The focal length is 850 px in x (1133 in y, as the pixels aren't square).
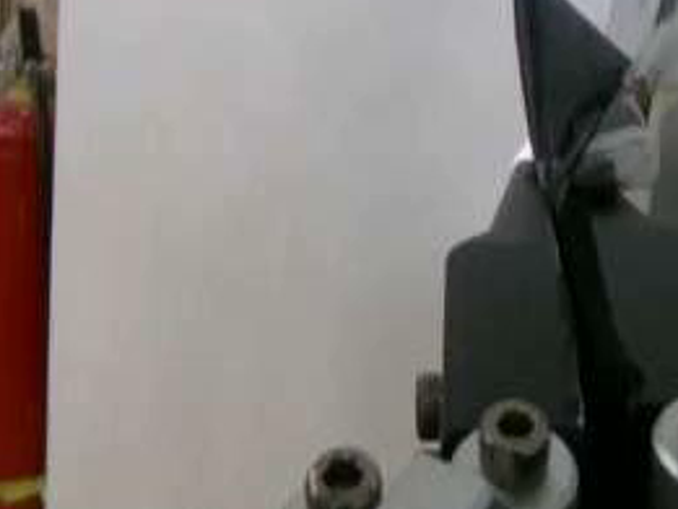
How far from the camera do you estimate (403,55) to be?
64.2 centimetres

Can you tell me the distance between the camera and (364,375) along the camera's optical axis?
0.68m

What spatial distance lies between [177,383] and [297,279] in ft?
0.60

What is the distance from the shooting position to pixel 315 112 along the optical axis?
70.8 cm

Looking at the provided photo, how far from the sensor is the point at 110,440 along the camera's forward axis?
0.93m

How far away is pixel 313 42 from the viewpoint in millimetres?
707

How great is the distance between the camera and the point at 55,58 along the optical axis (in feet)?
3.35

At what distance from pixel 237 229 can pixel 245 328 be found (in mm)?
66

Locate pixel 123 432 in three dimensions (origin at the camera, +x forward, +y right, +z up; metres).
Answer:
(0.912, -0.216, -0.136)

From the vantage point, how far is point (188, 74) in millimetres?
819

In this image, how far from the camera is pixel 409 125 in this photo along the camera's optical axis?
64.1cm

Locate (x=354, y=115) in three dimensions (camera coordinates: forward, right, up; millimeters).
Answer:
(678, 14, 83)

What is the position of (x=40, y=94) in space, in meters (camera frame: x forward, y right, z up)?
(1.018, -0.336, 0.138)

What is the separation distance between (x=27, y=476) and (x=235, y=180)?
45.3 centimetres

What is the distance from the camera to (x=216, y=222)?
0.80m
